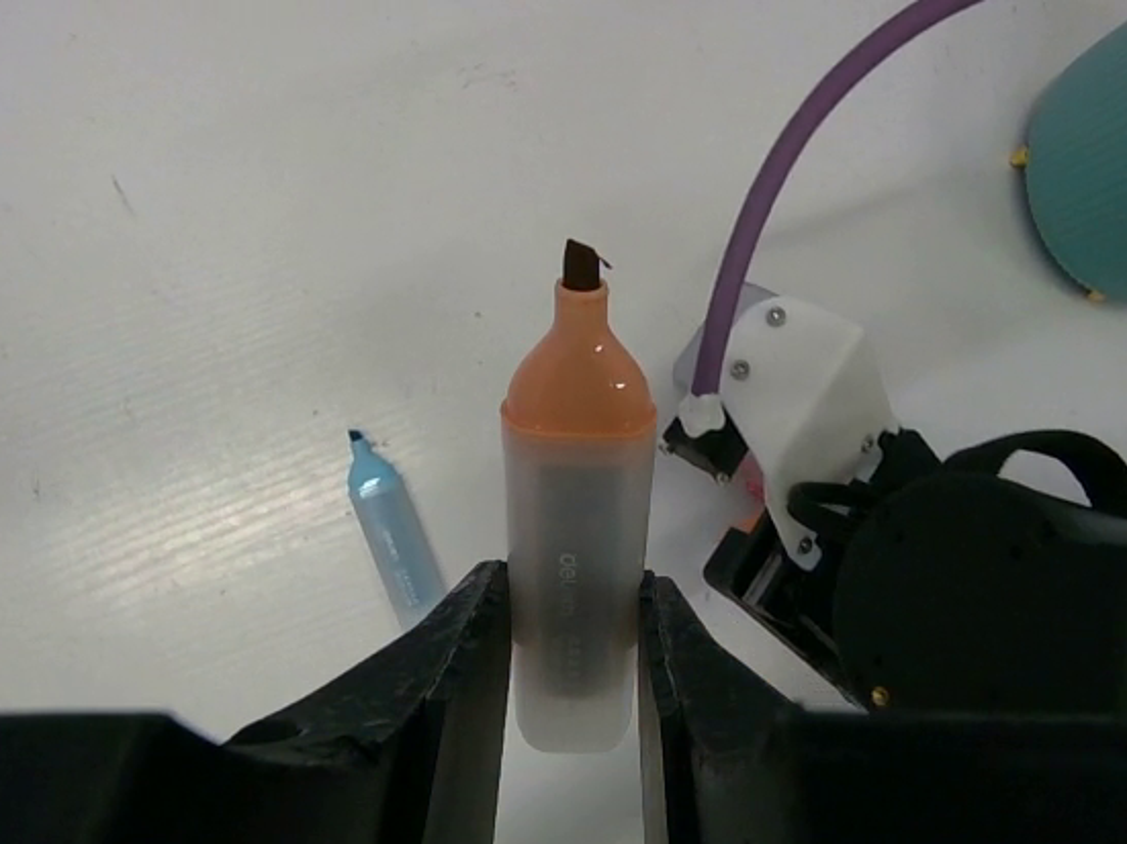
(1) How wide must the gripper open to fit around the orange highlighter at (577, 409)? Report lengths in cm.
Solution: 2.2 centimeters
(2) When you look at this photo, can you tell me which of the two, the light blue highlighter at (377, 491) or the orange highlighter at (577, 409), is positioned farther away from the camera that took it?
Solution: the light blue highlighter
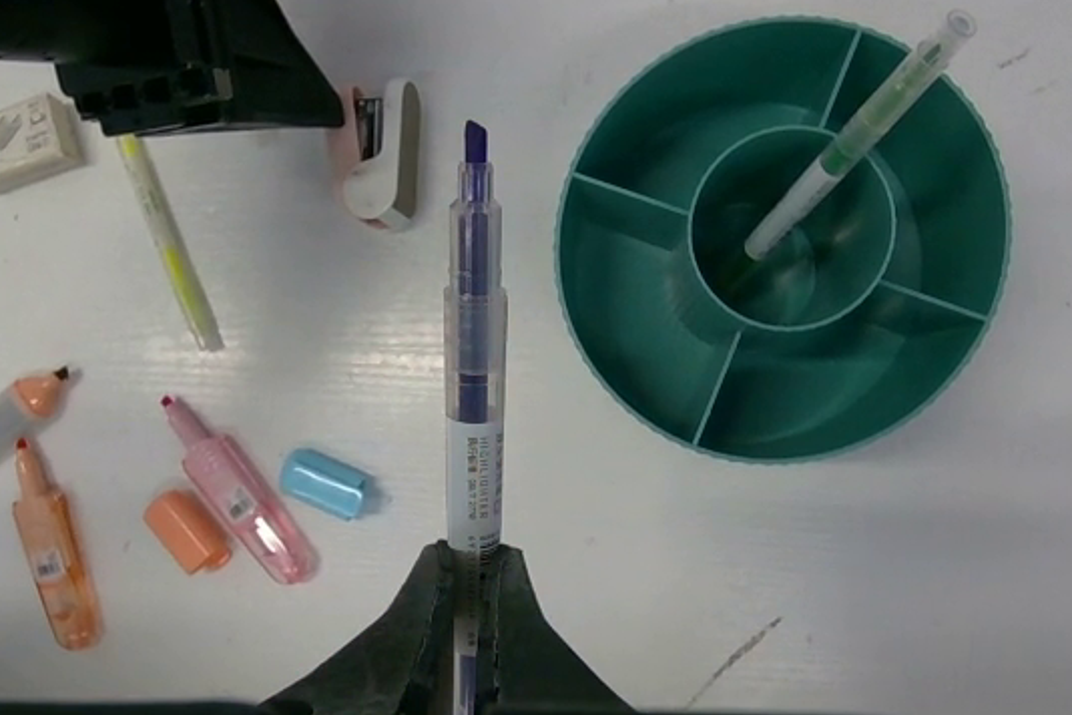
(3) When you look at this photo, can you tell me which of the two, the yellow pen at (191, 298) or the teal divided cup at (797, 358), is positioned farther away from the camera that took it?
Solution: the yellow pen
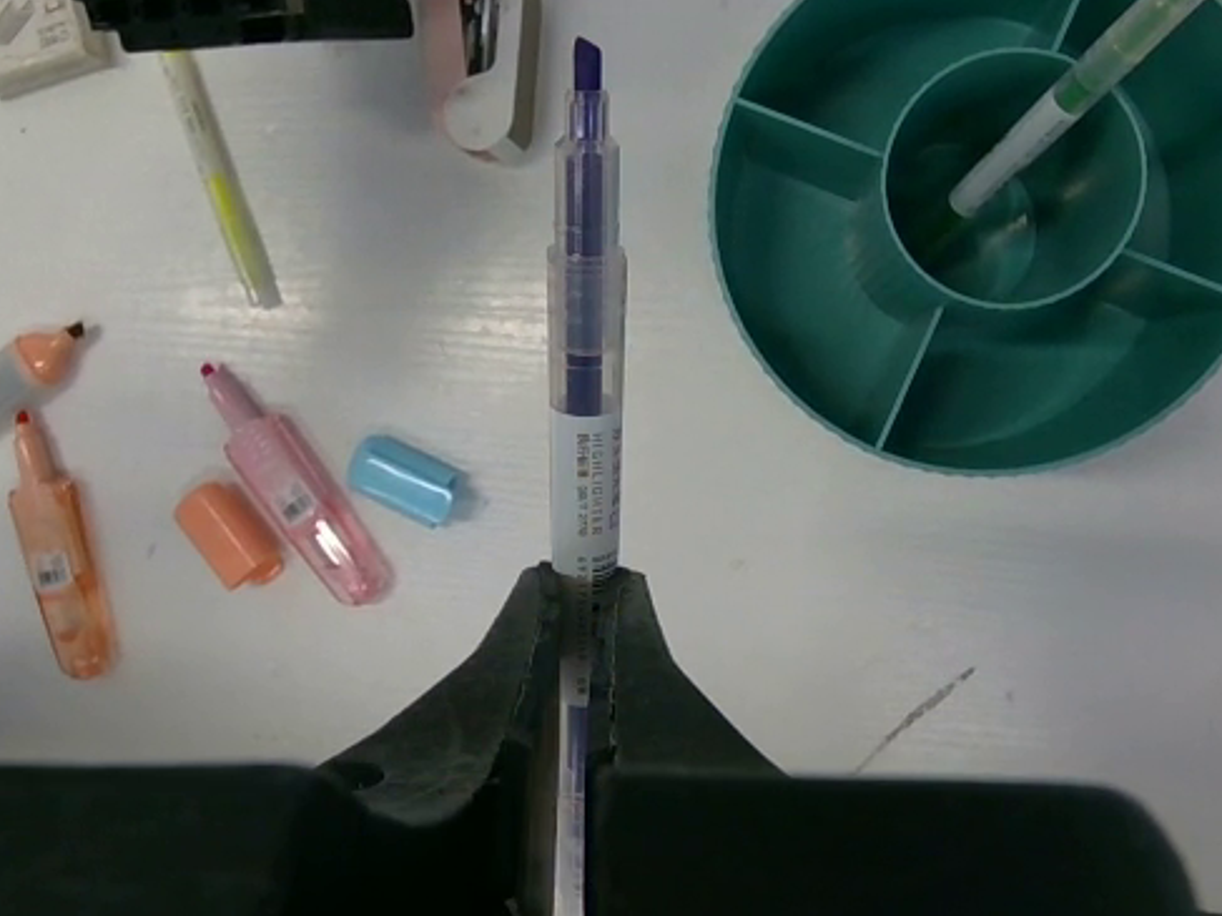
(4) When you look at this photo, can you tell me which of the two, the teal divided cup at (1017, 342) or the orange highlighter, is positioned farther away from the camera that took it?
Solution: the orange highlighter
